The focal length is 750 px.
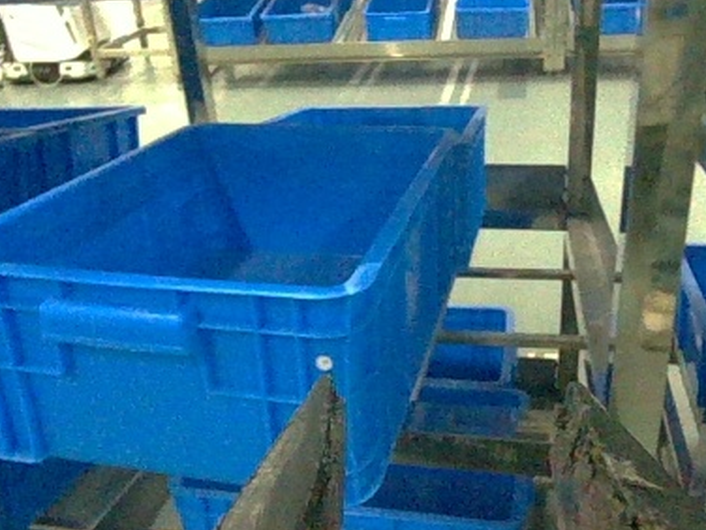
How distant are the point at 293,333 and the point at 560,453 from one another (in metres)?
0.372

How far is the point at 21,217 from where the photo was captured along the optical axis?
24.25 inches

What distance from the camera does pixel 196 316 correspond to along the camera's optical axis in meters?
0.471

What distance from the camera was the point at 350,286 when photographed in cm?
45.2

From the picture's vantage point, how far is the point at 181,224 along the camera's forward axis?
869mm

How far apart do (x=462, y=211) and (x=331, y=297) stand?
18.24 inches

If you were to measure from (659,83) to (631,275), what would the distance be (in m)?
0.131

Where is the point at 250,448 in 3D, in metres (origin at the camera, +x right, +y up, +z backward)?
(-0.069, -0.123, -0.514)

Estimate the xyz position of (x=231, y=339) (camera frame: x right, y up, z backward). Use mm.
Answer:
(-76, -46, -476)

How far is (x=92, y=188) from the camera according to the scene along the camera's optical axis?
711mm

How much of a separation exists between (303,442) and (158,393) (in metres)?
0.449

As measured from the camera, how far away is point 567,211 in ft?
3.842

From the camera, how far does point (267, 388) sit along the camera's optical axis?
18.98 inches

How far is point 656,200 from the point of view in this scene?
1.544 ft

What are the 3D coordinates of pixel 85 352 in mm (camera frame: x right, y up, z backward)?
(-179, -58, -512)

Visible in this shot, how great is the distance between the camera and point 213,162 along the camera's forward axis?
35.63 inches
